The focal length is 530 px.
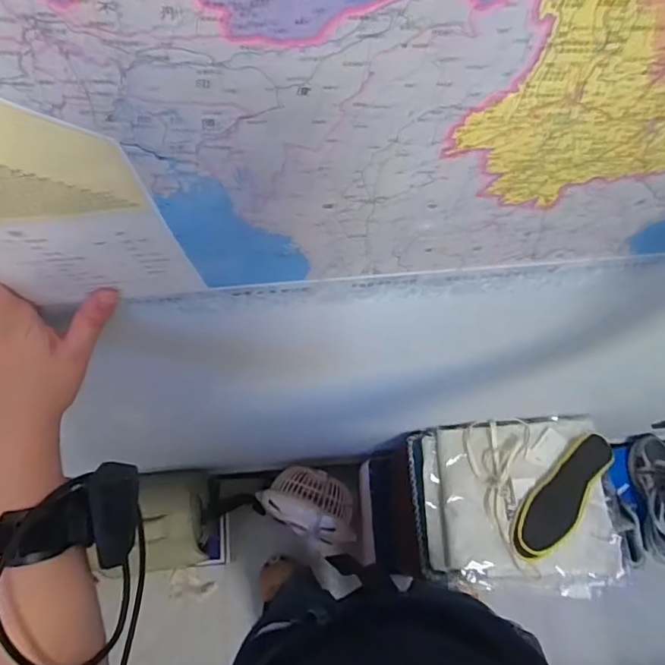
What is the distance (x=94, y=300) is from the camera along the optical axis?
34.2 cm

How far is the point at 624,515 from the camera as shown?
1263mm

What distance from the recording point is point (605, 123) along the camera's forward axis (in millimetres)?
229

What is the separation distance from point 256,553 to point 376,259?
119.5cm

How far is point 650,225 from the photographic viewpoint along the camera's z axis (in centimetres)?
32.3

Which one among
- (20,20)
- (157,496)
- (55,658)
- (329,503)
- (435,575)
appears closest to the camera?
(20,20)

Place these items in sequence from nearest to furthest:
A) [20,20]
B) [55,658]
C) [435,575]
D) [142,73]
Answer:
[20,20] < [142,73] < [55,658] < [435,575]

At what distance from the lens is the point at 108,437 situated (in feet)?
2.460

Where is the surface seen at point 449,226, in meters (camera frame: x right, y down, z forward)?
(0.067, -0.061, 0.304)

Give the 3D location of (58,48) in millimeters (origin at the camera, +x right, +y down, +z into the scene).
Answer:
(-91, -94, 176)

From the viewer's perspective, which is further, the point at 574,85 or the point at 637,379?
the point at 637,379

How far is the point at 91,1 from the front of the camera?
0.531 feet

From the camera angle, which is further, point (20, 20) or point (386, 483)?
point (386, 483)

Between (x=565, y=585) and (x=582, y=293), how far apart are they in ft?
2.334

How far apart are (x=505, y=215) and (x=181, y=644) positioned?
1.473 metres

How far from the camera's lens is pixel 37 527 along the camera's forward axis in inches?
13.96

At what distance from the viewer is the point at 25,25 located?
0.168 metres

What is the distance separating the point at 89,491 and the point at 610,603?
4.708ft

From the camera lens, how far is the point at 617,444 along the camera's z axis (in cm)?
137.9

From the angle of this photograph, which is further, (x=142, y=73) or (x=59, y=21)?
(x=142, y=73)

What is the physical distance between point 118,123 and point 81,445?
63.1 centimetres

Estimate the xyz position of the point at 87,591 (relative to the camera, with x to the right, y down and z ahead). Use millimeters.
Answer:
(-180, 191, 390)

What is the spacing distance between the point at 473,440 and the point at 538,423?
0.127 meters
